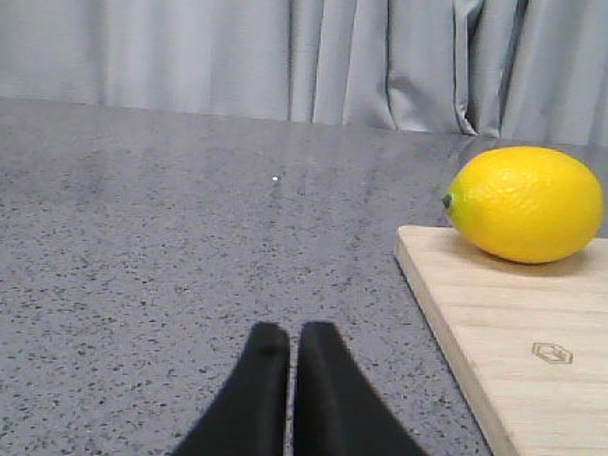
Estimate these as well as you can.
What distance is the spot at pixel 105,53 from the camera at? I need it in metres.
0.716
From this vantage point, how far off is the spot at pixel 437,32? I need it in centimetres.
69.9
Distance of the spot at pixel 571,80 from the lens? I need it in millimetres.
763
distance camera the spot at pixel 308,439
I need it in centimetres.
9.7
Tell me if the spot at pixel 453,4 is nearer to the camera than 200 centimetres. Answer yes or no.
yes
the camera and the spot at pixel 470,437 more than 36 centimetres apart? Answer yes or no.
no
